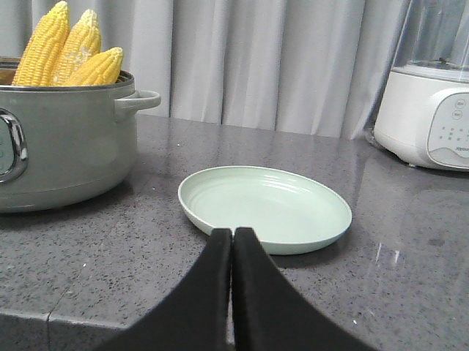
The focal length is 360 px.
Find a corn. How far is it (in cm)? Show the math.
Location: (42, 49)
Edges: (29, 39), (60, 50)
Size in the image = √((60 − 29)² + (50 − 39)²) = 33 px
True size ≈ 4.0 cm
Distance = focal length × true size / size in the image = 360 × 4.0 / 33 = 43.6 cm
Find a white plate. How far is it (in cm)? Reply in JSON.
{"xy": [297, 216], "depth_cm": 42.8}
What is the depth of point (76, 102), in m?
0.351
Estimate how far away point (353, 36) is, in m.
0.780
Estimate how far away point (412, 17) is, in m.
0.742
